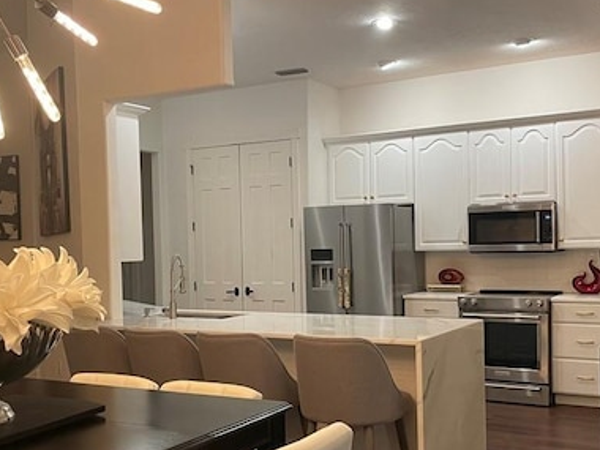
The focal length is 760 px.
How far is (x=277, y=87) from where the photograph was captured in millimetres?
7212

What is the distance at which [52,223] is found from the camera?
542 cm

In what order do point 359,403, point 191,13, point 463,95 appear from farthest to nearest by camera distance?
point 463,95 > point 191,13 > point 359,403

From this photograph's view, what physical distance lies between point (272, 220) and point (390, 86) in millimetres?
1671

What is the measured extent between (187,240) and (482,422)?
409cm

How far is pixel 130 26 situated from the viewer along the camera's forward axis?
15.7 feet

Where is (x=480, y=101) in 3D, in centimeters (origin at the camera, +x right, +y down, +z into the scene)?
(158, -107, 682)

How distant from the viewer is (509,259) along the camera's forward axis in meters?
6.80

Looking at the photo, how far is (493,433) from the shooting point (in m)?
5.17

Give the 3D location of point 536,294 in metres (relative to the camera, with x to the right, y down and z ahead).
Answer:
(1.95, 0.58, 6.37)

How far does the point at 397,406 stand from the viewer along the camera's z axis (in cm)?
357

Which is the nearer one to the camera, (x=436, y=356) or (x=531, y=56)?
(x=436, y=356)

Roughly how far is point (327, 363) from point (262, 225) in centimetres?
385

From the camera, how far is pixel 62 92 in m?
5.25

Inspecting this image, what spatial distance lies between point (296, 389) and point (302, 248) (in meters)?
3.30

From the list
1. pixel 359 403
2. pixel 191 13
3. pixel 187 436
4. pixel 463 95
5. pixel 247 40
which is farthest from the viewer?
pixel 463 95

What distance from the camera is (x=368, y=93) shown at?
24.3 feet

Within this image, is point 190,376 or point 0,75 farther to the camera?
point 0,75

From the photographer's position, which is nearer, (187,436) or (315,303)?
(187,436)

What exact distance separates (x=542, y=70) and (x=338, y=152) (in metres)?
1.92

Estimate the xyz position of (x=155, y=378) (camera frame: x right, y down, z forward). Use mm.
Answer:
(-770, 815, 3999)

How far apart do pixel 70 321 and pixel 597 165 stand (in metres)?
5.15

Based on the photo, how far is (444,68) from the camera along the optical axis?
6.82m
